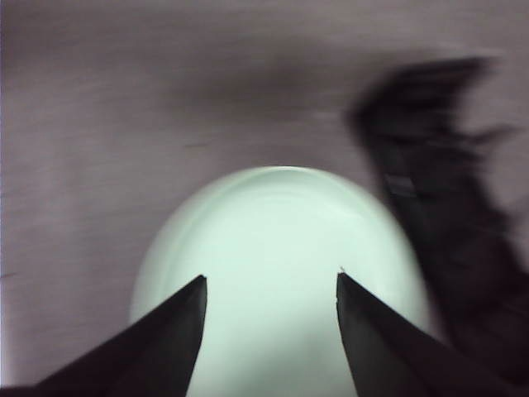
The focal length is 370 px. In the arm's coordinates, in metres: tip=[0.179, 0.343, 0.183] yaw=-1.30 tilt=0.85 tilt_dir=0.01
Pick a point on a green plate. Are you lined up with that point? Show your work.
Green plate: at (272, 222)
Spot straight below the gripper: (208, 331)
Error right in the picture ≈ 0.040 m
Error up in the picture ≈ 0.078 m
Picture right, in the arm's axes = (cos(yaw), sin(yaw)) = (cos(-1.30), sin(-1.30)) = (0.267, -0.964)
Picture up, in the arm's axes = (-sin(yaw), cos(yaw)) = (0.964, 0.267)
Move = error right × picture right + error up × picture up = 0.040 × (0.267, -0.964) + 0.078 × (0.964, 0.267) = (0.086, -0.018) m
Target = tip + move = (0.179, 0.343) + (0.086, -0.018) = (0.265, 0.325) m
Length of the move = √(0.086² + (-0.018)²) = 0.088 m
Lined up (within 0.02 m)? 0.088 ≥ 0.02, so no
